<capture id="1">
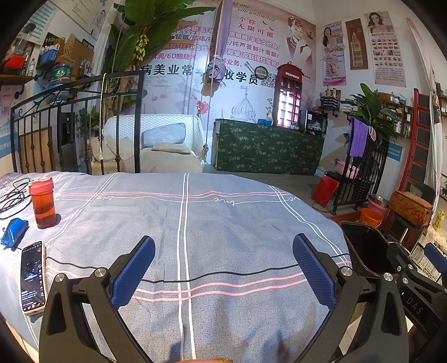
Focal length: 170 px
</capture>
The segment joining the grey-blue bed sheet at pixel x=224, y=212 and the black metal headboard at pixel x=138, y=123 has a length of 0.70 meters.
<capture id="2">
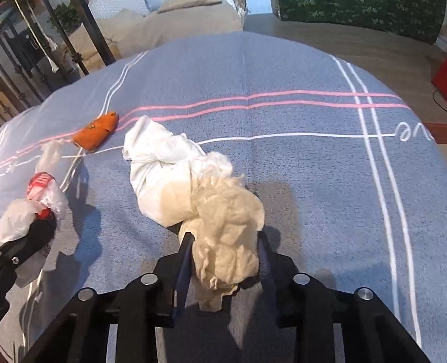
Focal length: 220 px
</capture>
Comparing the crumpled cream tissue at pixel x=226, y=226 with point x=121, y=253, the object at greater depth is point x=121, y=253.
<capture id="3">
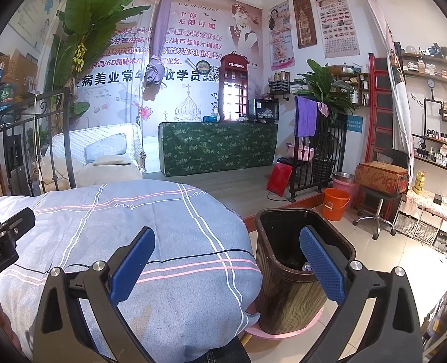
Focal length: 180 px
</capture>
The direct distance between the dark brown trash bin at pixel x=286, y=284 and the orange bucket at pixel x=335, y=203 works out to 1.46 meters.
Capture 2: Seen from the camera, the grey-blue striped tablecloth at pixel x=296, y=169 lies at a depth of 0.15 meters.
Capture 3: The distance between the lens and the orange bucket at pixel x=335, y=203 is 1.42 meters.
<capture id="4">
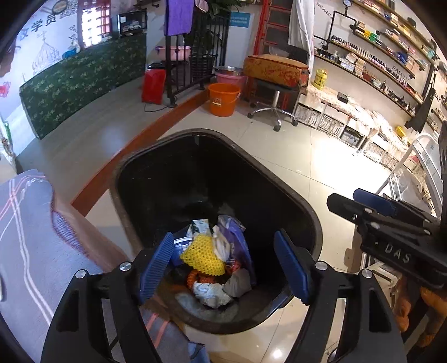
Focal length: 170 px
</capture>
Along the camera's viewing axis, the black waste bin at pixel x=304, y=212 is 0.21 meters out.
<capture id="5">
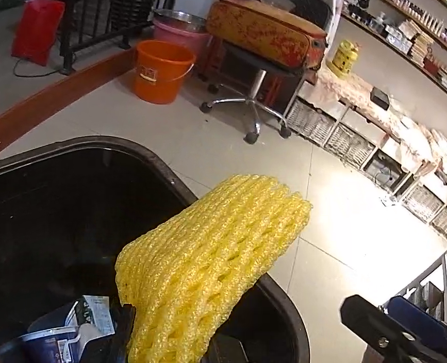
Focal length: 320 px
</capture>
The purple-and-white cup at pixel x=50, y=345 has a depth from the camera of 0.31 meters.
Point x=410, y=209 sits 1.74 meters from the camera.
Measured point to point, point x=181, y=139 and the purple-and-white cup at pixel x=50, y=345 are 1.11 meters apart.
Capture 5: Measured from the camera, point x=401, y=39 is 1.44 meters away.
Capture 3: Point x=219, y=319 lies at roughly 0.18 meters from the camera.
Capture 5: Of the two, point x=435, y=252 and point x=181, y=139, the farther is point x=435, y=252.
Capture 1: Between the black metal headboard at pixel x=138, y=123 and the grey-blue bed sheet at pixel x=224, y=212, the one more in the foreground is the grey-blue bed sheet.
